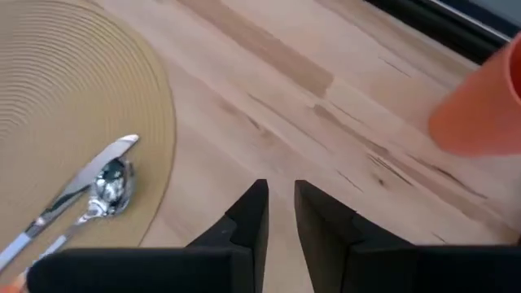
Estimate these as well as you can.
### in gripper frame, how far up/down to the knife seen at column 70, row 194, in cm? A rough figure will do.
down 7

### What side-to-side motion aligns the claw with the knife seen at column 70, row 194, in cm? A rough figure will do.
left 19

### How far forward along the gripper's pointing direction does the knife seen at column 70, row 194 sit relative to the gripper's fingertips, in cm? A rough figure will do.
12

